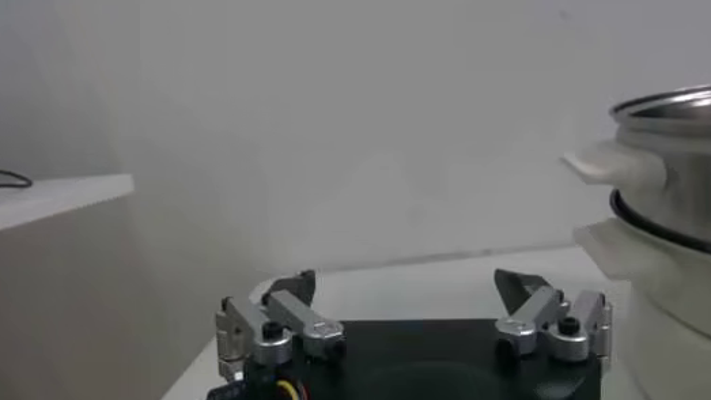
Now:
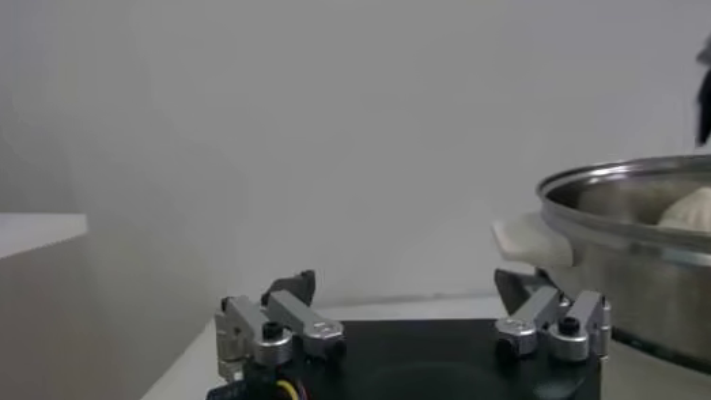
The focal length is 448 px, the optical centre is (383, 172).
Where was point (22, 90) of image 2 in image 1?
[56, 62]
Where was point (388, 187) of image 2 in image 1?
[429, 141]
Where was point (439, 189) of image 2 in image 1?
[484, 141]
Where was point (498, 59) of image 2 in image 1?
out of view
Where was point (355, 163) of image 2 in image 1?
[394, 118]
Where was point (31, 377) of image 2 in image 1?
[88, 346]
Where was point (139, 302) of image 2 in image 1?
[184, 270]
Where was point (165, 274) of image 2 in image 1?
[208, 241]
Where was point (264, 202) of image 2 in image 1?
[303, 163]
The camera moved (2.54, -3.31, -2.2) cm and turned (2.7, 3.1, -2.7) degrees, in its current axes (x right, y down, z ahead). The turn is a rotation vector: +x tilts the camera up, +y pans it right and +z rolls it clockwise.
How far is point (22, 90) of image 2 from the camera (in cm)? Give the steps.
Same point in image 1: (56, 62)
Lens distortion: small
Without the rotation = (56, 62) rotated by (-2.7, -3.1, 2.7) degrees = (27, 64)
Shift in y = 64 - 90 = -26 px
Pixels from centre = 64 - 172 = -108 px
Depth = (focal length * move down - pixels from centre * move ahead) / shift = (448 * (-3.31) - (-108) * (-2.2)) / (-26) = (-1482.88 - 237.6) / (-26) = -1720.48 / (-26) = 66.2 cm
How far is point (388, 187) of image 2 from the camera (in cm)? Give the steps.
Same point in image 1: (429, 141)
Lens distortion: small
Without the rotation = (429, 141) rotated by (-2.7, -3.1, 2.7) degrees = (405, 164)
Shift in y = 164 - 187 = -23 px
Pixels from centre = 164 - 172 = -8 px
Depth = (focal length * move down - pixels from centre * move ahead) / shift = (448 * (-3.31) - (-8) * (-2.2)) / (-23) = (-1482.88 - 17.6) / (-23) = -1500.48 / (-23) = 65.2 cm
